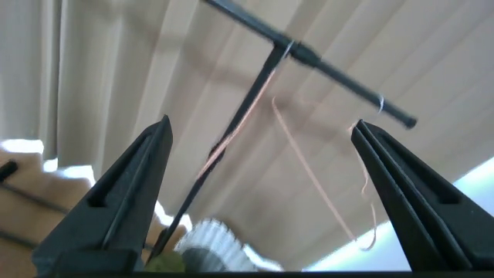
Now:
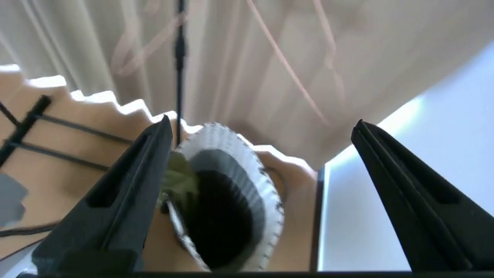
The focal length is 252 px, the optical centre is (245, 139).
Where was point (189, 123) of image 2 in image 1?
[166, 212]
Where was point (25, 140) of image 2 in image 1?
out of view
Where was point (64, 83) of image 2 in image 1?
[41, 150]
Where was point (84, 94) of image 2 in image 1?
[59, 165]
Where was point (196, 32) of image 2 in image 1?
[208, 130]
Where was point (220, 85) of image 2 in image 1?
[212, 178]
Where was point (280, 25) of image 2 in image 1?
[284, 138]
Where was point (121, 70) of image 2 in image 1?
[115, 149]
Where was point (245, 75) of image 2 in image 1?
[239, 173]
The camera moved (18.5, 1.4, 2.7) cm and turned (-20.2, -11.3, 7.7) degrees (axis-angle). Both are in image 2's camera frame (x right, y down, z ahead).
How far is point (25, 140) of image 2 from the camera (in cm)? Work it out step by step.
In image 1: out of view, so can't triangulate
Depth ≈ 107.2 cm
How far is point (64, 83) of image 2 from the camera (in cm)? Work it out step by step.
In image 1: (41, 150)
Lens distortion: small
With the camera's turn undone = (41, 150) rotated by (20.2, 11.3, -7.7) degrees = (106, 85)
Disparity in x = 106 − 64 = 42 px
Pixels from centre = 106 − 245 = -139 px
Depth = (focal length × move right − pixels from centre × move ahead) / disparity = (252 × 18.5 − (-139) × 2.7) / 42 = (4662 − (-375.3)) / 42 = 5037.3 / 42 = 119.9 cm
